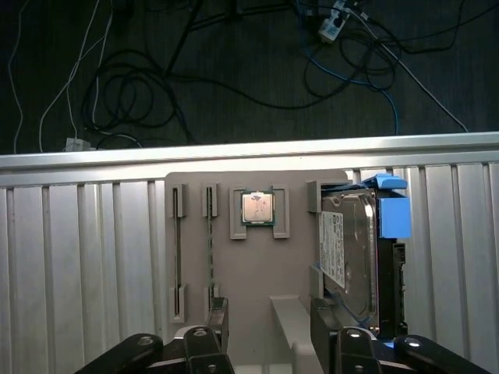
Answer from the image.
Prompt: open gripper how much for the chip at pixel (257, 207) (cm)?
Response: Probably around 3.6 cm.

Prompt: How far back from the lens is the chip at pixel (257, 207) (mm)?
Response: Roughly 335 mm from the viewpoint.

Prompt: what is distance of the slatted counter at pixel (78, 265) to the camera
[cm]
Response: 34.4 cm or so.

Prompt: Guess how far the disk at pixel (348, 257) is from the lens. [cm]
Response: Estimated at 24.1 cm.

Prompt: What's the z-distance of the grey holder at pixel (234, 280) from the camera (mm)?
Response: About 343 mm.

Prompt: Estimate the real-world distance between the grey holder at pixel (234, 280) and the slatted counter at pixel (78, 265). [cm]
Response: roughly 17.6 cm

